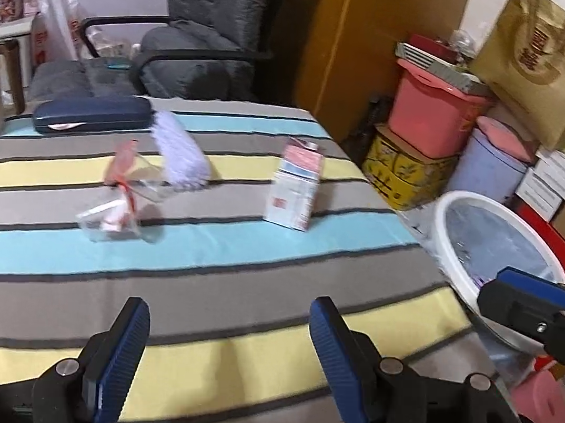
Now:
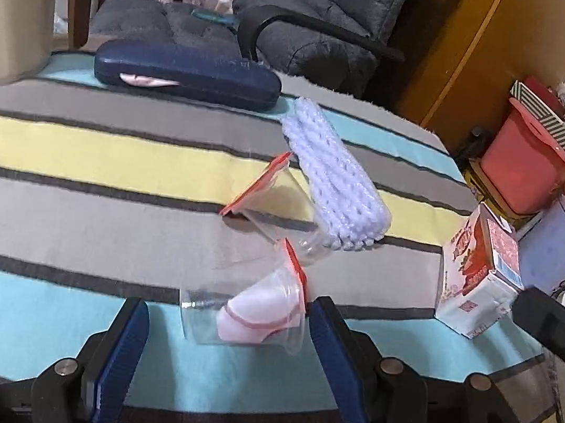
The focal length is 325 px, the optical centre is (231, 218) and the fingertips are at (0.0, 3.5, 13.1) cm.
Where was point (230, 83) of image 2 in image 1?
[116, 115]
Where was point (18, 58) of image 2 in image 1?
out of view
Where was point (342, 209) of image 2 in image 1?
[179, 167]
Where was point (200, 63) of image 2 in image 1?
[95, 107]
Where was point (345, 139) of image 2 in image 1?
[193, 130]
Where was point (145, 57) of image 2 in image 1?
[63, 111]
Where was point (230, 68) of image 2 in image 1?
[115, 105]
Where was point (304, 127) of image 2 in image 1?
[162, 129]
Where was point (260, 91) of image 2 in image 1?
[136, 114]
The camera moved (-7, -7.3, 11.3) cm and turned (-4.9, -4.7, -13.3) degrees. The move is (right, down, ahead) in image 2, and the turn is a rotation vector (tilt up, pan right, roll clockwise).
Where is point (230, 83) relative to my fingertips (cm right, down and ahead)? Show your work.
Same point in image 1: (116, 115)
Lens distortion: too large to triangulate
Depth ≈ 22.7 cm
Right of the camera ≈ -0.1 cm
Down from the camera ≈ -10.1 cm
Offset = (right, down, depth) − fingertips = (-0.1, -10.1, 22.7) − (0.0, 3.5, 13.1) = (-0.1, -13.6, 9.6) cm
Between the fingers? no
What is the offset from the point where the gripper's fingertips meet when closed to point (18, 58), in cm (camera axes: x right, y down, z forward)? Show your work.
Same point in image 1: out of view, so can't triangulate
Depth ≈ 18.4 cm
Right of the camera ≈ -16.2 cm
Down from the camera ≈ -12.1 cm
Offset = (right, down, depth) − fingertips = (-16.2, -12.1, 18.4) − (0.0, 3.5, 13.1) = (-16.2, -15.6, 5.3) cm
Between the fingers? no
